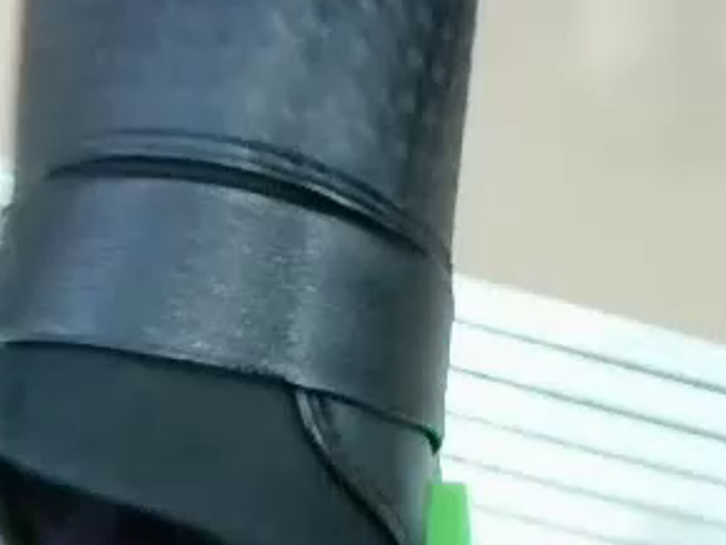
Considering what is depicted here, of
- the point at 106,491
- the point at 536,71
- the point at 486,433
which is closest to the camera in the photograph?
the point at 106,491

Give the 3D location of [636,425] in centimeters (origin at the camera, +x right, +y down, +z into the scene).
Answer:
(16.0, 9.0, 51.6)

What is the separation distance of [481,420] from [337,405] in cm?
44.2

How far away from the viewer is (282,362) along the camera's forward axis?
10.1 cm

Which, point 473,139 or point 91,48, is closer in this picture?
point 91,48

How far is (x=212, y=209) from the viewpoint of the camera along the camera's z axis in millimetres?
103

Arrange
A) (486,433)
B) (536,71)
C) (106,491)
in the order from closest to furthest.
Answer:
1. (106,491)
2. (536,71)
3. (486,433)

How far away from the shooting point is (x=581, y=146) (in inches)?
13.05

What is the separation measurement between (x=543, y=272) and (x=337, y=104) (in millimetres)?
255

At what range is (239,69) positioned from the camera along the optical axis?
0.349 feet

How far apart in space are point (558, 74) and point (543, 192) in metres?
0.045

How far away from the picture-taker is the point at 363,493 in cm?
10.6

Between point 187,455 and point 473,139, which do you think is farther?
point 473,139

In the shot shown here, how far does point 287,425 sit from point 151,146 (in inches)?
1.43

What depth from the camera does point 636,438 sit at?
0.518m

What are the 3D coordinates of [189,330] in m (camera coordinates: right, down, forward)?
(-0.019, 0.006, 0.099)

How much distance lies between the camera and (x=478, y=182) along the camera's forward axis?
0.344 metres

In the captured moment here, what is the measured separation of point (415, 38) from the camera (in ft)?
0.375

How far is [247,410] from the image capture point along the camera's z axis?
0.100 m

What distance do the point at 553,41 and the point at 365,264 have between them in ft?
0.780

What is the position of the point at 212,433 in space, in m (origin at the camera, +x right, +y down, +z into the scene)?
(-0.017, 0.018, 0.099)

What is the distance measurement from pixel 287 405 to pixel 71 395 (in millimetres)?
25

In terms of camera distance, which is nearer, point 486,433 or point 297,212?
point 297,212
